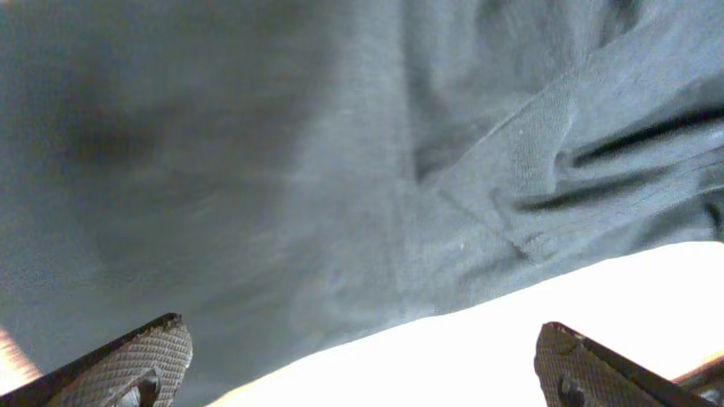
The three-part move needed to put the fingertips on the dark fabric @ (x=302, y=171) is one inch to the left, zero inches up and four inches forward.
